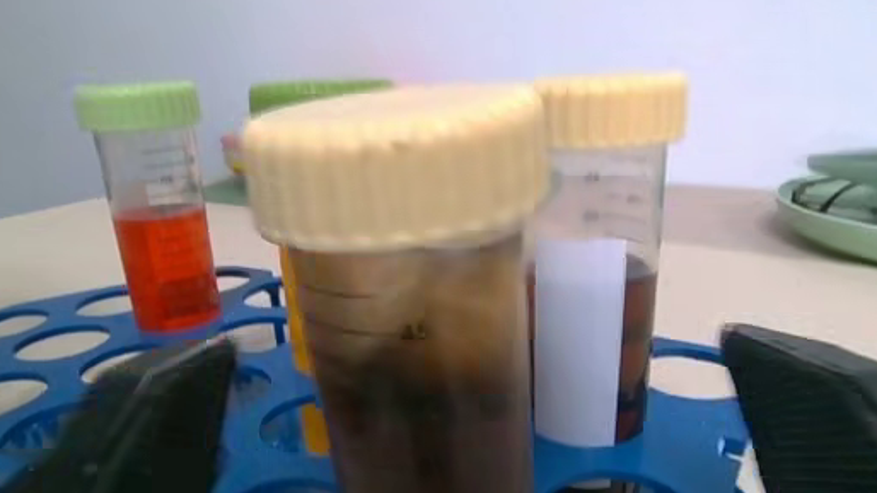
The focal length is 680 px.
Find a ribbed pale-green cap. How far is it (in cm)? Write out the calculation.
Position in the image: (154, 106)
Endpoints: (75, 110), (198, 104)
Apparent span = sqrt((198 - 75)^2 + (110 - 104)^2) = 123 px
True span: about 3.5 cm
Depth = focal length * true span / apparent span = 680 * 3.5 / 123 = 19.3 cm
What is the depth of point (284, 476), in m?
0.138
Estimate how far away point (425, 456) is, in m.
0.083
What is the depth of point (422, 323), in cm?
7.4
